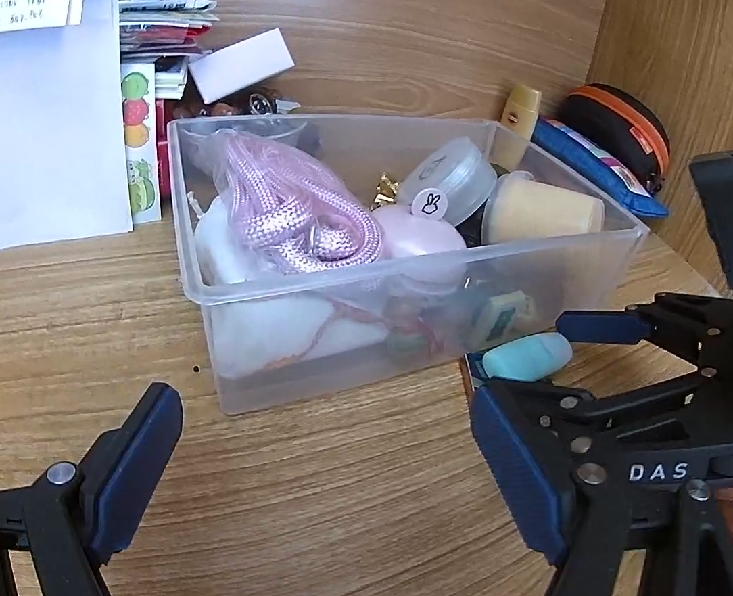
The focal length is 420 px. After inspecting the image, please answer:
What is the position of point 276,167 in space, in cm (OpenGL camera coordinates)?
(-4.4, 6.5, -19.8)

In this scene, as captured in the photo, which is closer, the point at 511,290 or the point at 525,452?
the point at 525,452

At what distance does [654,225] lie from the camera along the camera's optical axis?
16.68 inches

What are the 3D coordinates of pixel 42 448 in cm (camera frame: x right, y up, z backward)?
(-13.0, -6.5, -12.4)

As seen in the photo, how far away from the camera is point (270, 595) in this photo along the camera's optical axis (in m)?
0.111

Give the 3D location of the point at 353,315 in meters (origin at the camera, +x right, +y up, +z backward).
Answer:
(-0.004, -0.006, -0.147)

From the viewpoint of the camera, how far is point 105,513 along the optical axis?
6.0cm

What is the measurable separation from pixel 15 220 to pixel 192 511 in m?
0.217

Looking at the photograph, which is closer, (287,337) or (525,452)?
(525,452)

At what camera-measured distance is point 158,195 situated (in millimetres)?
244

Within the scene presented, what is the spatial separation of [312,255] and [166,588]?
5.36 inches

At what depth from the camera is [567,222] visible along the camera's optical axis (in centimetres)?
21.4

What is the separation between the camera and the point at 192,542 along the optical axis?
119 millimetres

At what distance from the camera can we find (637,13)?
0.349 m

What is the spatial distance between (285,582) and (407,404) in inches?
3.82

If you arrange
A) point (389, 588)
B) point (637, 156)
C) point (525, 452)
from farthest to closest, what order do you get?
point (637, 156)
point (389, 588)
point (525, 452)

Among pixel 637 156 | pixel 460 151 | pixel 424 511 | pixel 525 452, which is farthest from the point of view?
pixel 637 156

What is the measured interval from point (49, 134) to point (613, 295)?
413 mm

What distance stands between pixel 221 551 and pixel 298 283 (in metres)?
0.098

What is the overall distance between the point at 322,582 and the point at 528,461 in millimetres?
90

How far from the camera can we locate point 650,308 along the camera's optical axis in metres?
0.193

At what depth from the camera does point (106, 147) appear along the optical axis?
199 millimetres

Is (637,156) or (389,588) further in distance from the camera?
(637,156)
